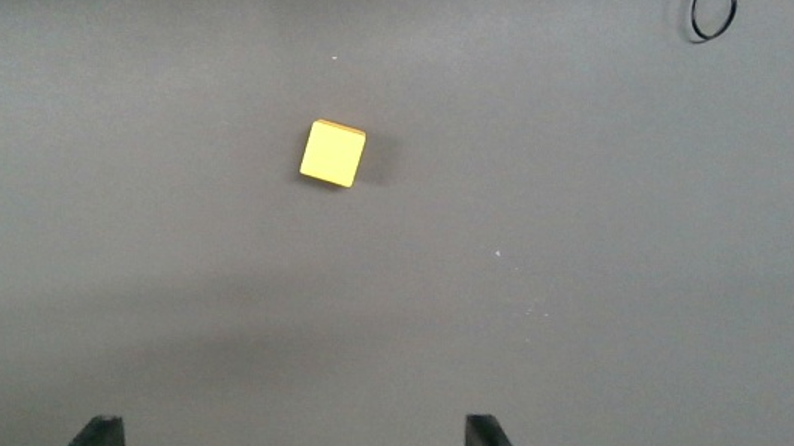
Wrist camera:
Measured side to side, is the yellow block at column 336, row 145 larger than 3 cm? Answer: yes
